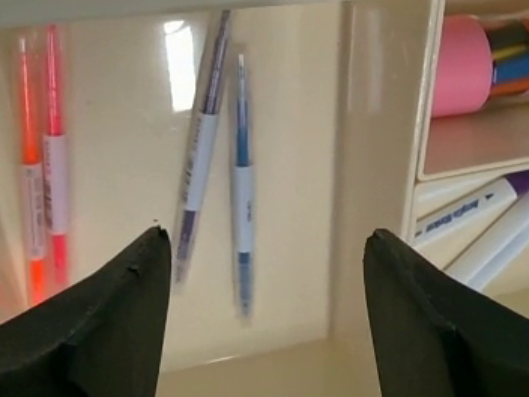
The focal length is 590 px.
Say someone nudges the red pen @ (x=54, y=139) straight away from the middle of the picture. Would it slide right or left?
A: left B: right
A: left
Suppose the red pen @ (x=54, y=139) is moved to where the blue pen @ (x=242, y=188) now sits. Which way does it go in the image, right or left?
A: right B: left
A: right
